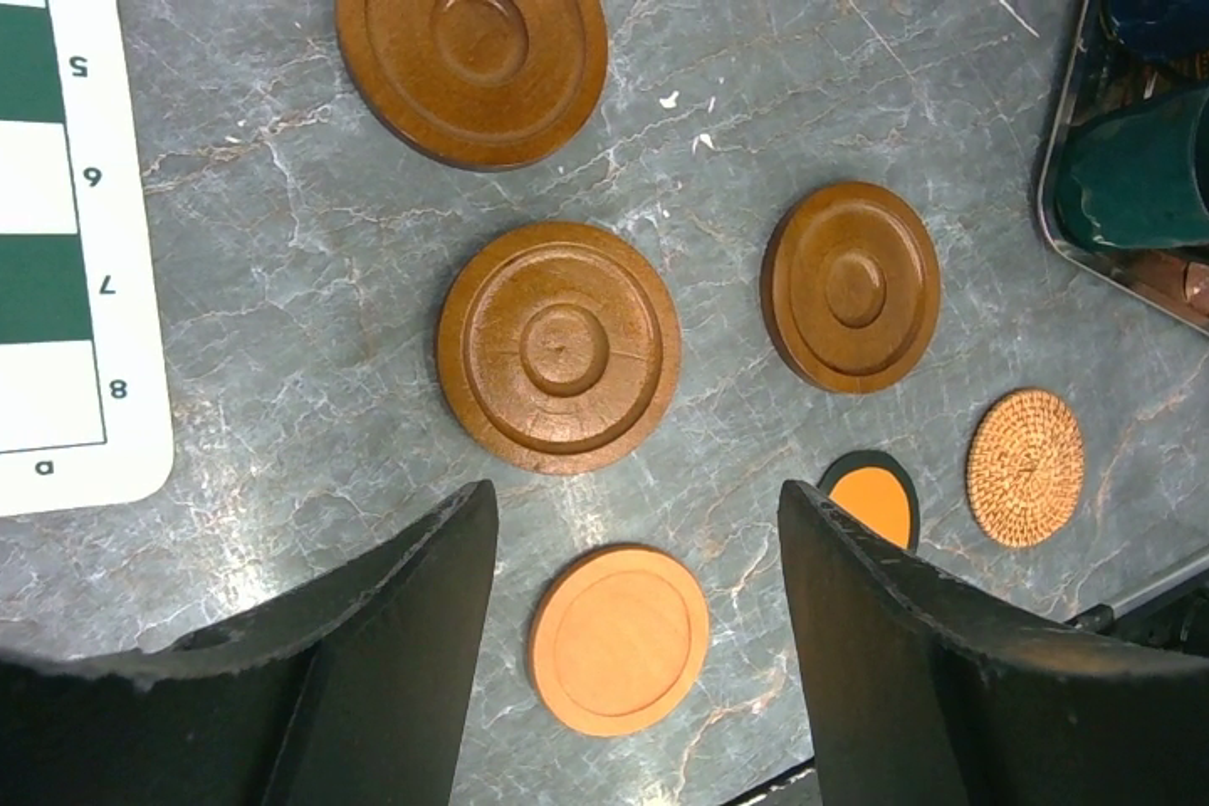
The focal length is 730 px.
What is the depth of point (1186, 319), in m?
0.495
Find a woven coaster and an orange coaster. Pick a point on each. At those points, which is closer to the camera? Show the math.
Woven coaster: pixel (1028, 445), depth: about 44.2 cm
Orange coaster: pixel (622, 620), depth: about 33.9 cm
Compare the depths: 33.9 < 44.2
Closer to the camera: orange coaster
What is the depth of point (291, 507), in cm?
28.4
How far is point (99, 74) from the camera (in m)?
0.250
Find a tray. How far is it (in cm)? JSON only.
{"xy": [1107, 76], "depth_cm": 45.5}
